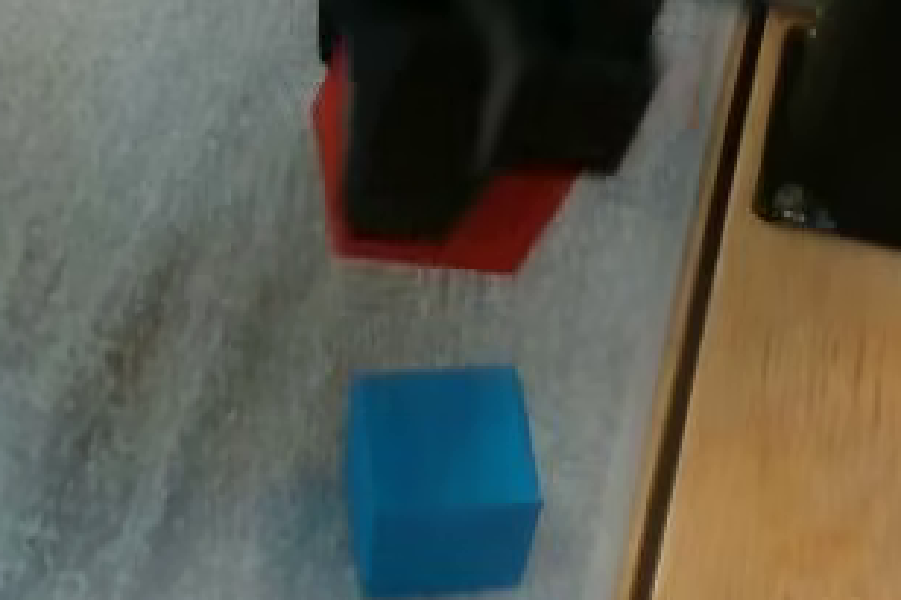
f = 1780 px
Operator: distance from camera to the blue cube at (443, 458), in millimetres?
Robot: ~414 millimetres
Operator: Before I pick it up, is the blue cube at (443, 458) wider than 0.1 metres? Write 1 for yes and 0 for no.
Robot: 0
